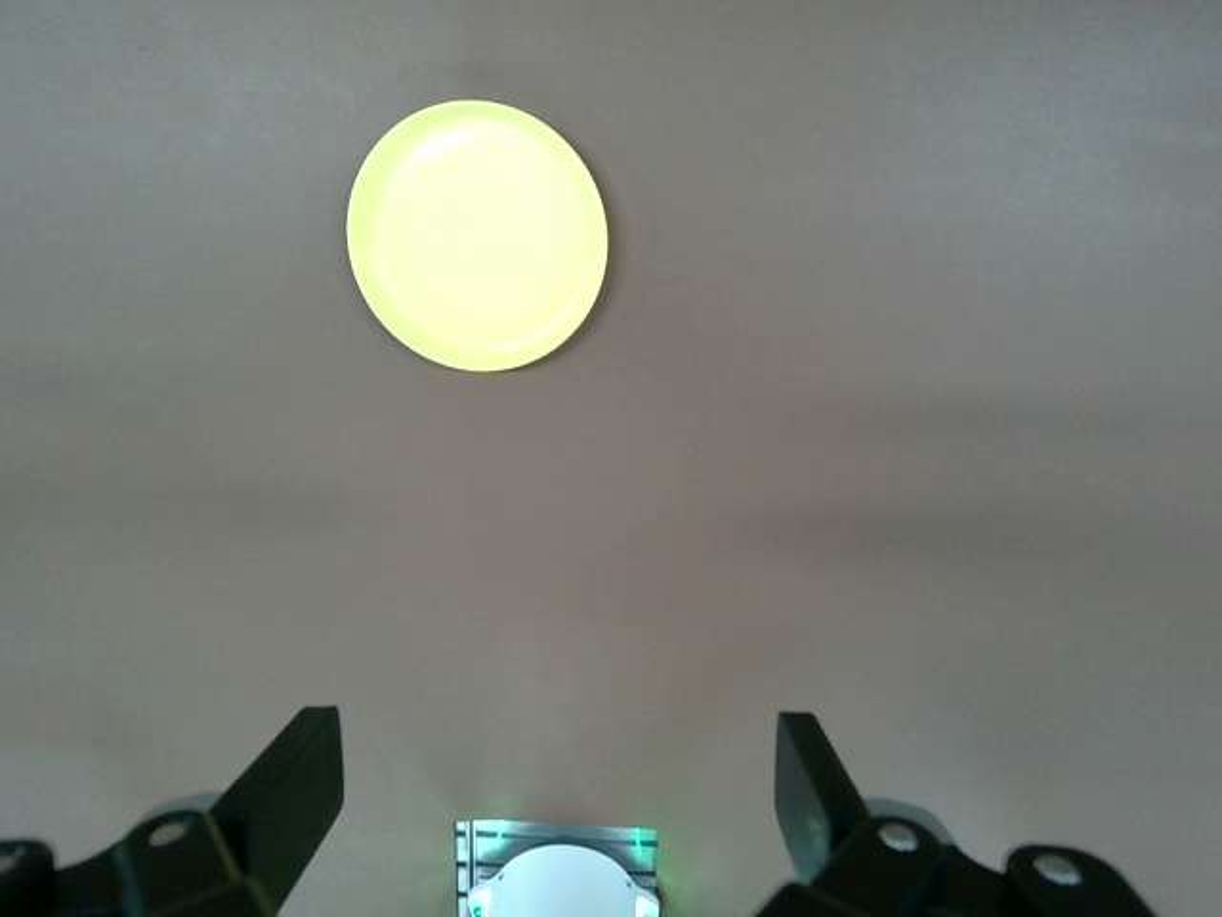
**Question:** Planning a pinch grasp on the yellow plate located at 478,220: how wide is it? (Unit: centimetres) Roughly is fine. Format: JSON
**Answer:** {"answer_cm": 18}

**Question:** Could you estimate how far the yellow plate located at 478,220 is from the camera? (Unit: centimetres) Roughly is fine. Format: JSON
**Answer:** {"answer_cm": 53}

